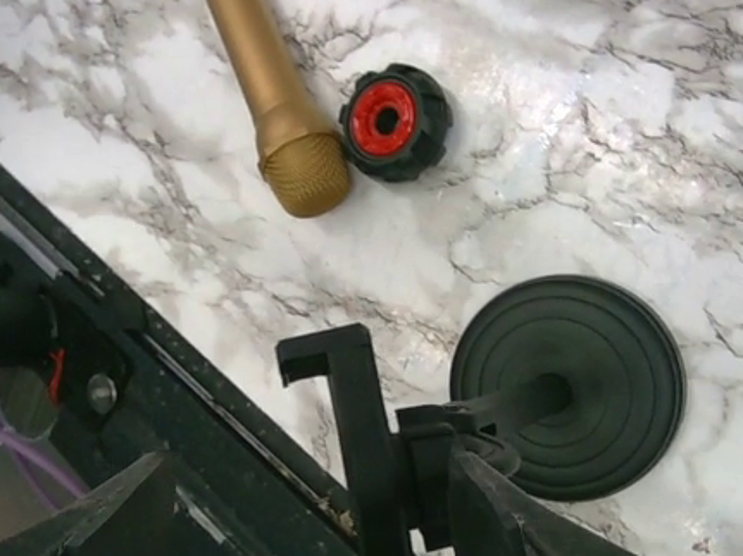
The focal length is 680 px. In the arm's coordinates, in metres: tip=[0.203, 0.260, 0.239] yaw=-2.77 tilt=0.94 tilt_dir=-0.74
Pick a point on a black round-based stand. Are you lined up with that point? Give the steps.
Black round-based stand: pixel (566, 389)
Spot straight below the gripper: (510, 403)
Offset right in the picture ≈ 0.008 m
Offset up in the picture ≈ 0.000 m
Picture right, in the arm's axes = (cos(yaw), sin(yaw)) = (cos(-2.77), sin(-2.77)) = (-0.932, -0.363)
Picture up, in the arm's axes = (-sin(yaw), cos(yaw)) = (0.363, -0.932)
Move = offset right × picture right + offset up × picture up = 0.008 × (-0.932, -0.363) + 0.000 × (0.363, -0.932) = (-0.007, -0.003) m
Goal = tip + move = (0.203, 0.260) + (-0.007, -0.003) = (0.196, 0.257) m
Distance to move = √((-0.007)² + (-0.003)²) = 0.008 m
Lined up (within 0.02 m)? 0.008 < 0.02, so yes
